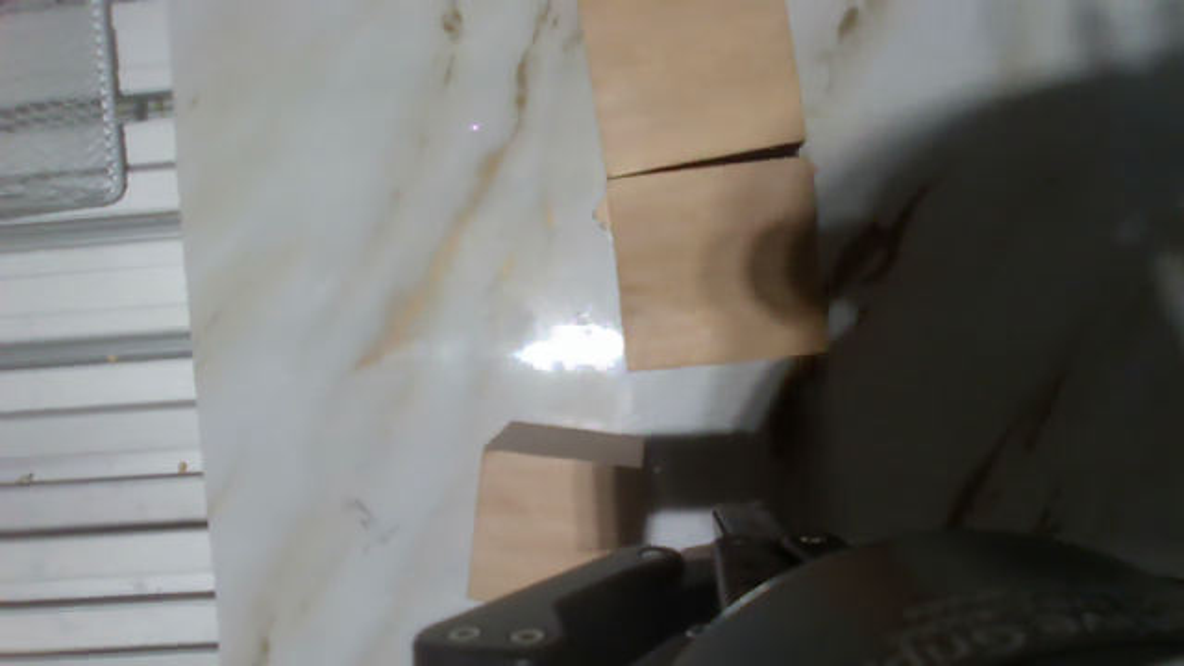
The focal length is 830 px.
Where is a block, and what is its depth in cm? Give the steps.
Position in the image: (713, 222)
Edges: (619, 273), (814, 255)
Size in the image = √((814 - 619)² + (273 - 255)²) = 196 px
Actual size ≈ 4.8 cm
Distance = focal length · actual size / size in the image = 830 · 4.8 / 196 = 20.3 cm
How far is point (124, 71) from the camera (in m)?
0.317
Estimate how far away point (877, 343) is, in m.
0.298
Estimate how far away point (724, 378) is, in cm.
30.2
